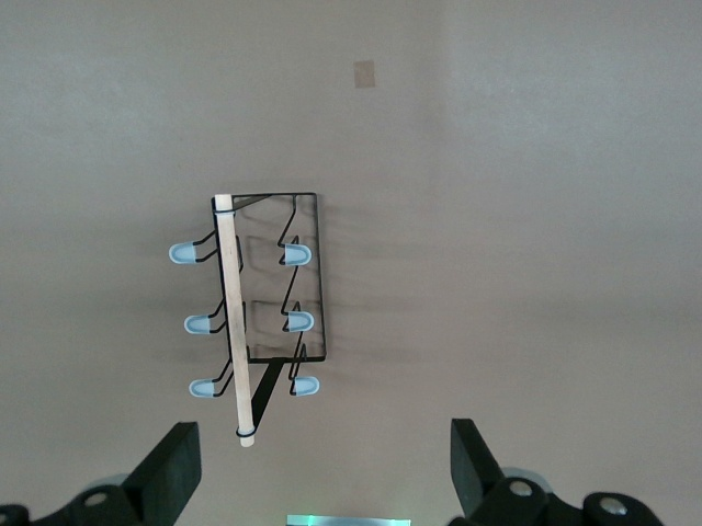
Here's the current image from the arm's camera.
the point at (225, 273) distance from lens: 38.2 cm
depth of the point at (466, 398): 60.4 cm
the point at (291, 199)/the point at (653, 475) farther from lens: The point at (653, 475)
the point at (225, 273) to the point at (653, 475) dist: 68.9 cm
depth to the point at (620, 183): 52.6 cm
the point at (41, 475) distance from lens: 64.7 cm
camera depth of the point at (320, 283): 56.3 cm
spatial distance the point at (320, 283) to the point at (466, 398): 26.6 cm
